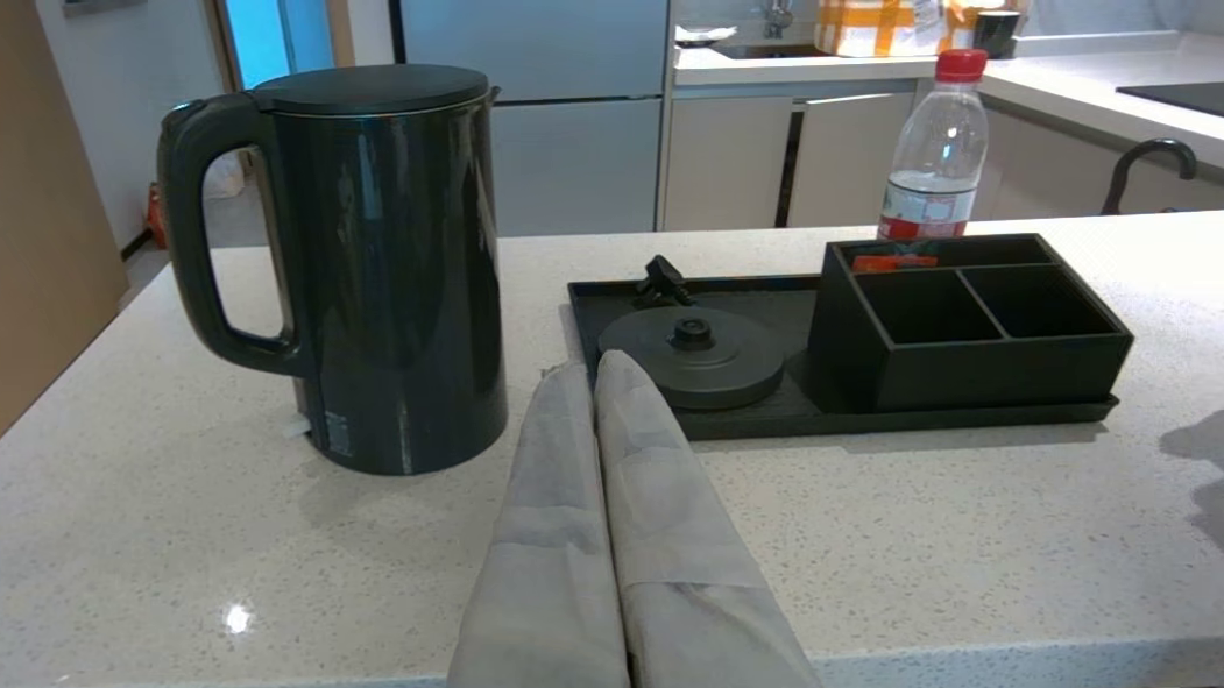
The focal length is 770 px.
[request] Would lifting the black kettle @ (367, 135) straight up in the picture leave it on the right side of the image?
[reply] No.
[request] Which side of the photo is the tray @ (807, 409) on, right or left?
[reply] Right.
